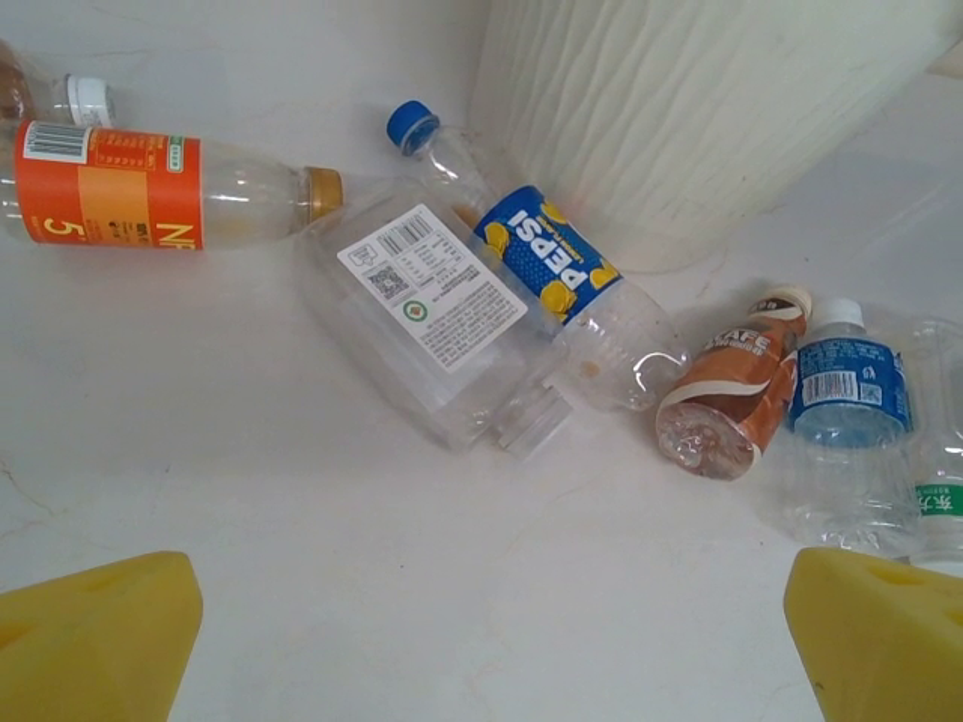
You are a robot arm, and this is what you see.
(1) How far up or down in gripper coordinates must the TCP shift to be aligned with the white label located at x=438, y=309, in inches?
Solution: 1.4 down
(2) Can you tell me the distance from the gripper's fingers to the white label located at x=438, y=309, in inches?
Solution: 8.6
